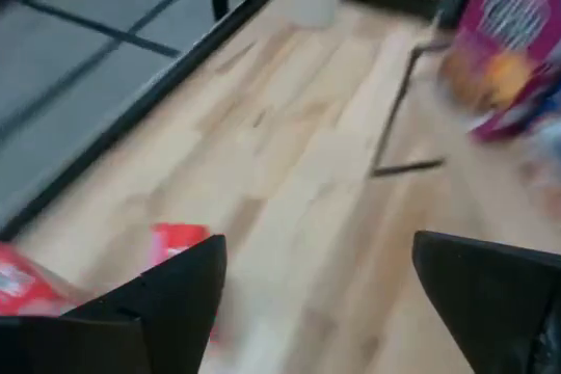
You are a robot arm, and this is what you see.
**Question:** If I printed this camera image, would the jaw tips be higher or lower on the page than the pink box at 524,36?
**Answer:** Lower.

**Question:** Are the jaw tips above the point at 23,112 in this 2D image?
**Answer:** No.

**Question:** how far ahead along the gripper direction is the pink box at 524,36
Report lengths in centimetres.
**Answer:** 12.8 centimetres.

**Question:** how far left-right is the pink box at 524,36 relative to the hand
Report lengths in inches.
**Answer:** 5.3 inches to the right.

